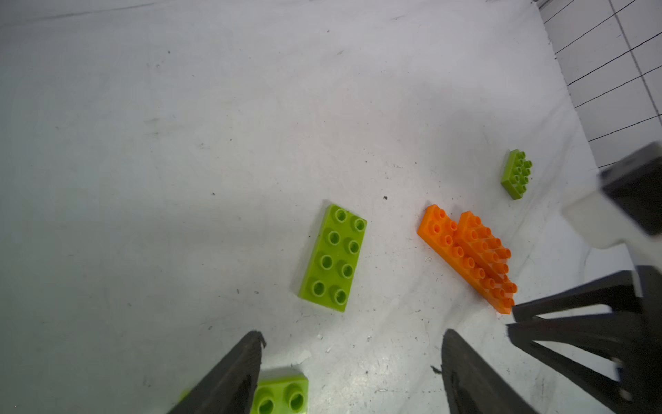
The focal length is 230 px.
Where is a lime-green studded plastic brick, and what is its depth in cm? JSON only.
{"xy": [332, 266], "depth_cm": 15.0}
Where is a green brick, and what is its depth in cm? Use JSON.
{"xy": [281, 394], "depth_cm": 12.5}
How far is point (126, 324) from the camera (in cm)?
11.0
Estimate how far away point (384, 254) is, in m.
0.188
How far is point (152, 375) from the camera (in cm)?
11.0
